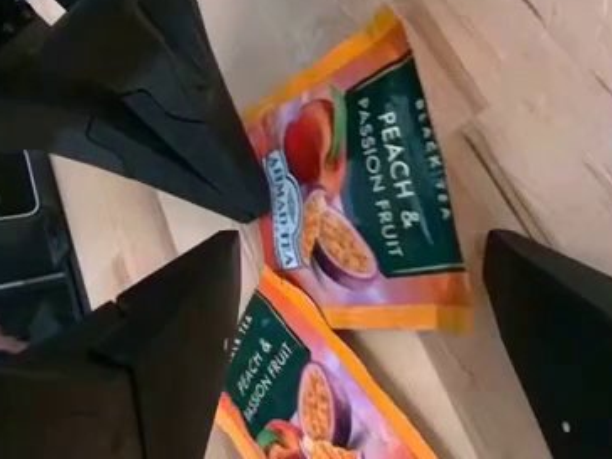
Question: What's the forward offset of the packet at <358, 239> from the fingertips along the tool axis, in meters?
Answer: around 0.022 m

